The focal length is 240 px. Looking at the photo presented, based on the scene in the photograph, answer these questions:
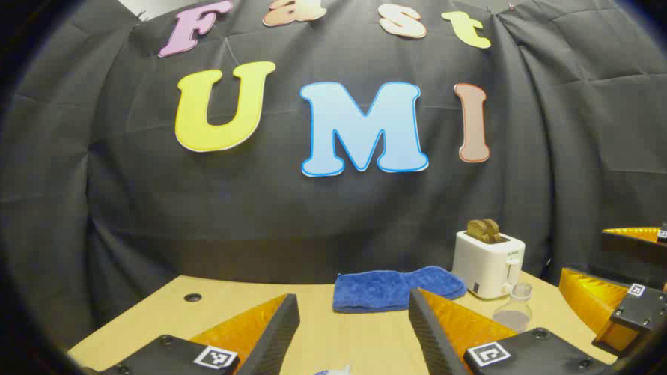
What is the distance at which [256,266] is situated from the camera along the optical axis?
682 millimetres

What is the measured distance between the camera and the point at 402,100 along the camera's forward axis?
0.676 meters

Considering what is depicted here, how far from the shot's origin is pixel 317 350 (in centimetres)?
37.4

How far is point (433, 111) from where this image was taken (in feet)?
2.231

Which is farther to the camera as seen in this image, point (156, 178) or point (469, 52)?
point (469, 52)

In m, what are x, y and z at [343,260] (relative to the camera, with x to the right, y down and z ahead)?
(0.029, 0.247, 0.686)

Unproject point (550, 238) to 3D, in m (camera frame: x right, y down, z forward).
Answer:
(0.898, 0.237, 0.663)

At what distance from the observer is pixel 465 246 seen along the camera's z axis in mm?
590

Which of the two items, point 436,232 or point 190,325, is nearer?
point 190,325

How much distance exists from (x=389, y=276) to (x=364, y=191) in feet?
0.989

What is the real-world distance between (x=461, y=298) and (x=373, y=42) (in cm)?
95.8

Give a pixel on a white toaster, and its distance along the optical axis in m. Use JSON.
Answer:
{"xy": [489, 262], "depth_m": 0.463}

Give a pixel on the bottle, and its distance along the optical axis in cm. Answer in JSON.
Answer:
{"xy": [515, 307], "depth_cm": 21.5}

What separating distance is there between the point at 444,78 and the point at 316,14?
554 millimetres

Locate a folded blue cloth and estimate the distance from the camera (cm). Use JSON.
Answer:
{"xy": [395, 288], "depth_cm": 59.4}

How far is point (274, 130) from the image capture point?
0.677 metres

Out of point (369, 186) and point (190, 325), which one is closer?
point (190, 325)

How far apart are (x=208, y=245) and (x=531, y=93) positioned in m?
1.398

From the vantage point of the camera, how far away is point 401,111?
0.675m

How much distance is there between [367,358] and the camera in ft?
1.111

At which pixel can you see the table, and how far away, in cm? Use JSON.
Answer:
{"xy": [365, 343], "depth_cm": 39.2}
